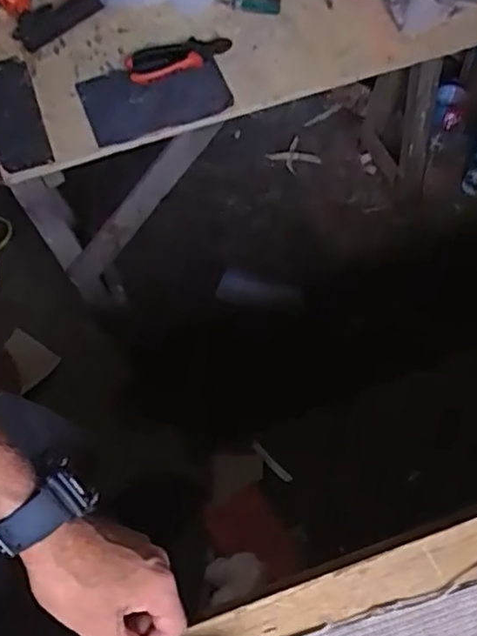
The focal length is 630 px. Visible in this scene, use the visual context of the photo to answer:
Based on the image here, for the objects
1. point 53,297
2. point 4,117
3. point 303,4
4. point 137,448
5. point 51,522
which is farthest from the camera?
point 53,297

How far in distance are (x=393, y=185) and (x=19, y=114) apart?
3.208 ft

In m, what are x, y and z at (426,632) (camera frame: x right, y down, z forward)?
(0.139, 0.232, 0.428)

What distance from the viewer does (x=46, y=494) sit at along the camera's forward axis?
0.376m

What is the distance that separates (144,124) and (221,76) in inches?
6.12

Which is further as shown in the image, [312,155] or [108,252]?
[312,155]

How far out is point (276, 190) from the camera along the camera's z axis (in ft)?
5.771

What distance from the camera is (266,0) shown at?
4.006 ft

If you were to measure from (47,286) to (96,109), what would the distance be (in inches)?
25.78

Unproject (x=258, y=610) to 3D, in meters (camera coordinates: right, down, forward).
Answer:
(0.015, 0.221, 0.448)

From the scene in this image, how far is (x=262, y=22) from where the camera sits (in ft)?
3.901

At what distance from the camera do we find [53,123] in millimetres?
1075

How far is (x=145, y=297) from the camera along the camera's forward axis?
5.648 feet

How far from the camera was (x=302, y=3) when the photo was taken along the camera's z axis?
120.8cm

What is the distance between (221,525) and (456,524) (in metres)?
0.905

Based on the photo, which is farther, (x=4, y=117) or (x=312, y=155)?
(x=312, y=155)

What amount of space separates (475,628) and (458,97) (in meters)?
1.469

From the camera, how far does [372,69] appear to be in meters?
1.166

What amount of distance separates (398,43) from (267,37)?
22.7cm

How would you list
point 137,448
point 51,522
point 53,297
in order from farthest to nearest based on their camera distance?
point 53,297 → point 137,448 → point 51,522

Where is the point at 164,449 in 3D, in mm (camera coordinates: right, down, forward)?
(-162, 290, 1358)

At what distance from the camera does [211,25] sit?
1.173m

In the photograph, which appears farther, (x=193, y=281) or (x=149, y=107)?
(x=193, y=281)
